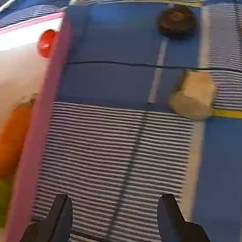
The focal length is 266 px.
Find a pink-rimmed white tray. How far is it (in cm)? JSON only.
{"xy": [51, 87], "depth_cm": 21.8}
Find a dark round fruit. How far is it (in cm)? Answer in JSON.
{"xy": [176, 21], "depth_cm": 23.5}
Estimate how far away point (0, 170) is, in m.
0.17
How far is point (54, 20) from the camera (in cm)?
27.1
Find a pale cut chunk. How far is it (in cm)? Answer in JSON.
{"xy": [193, 95], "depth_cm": 17.0}
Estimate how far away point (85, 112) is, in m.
0.21
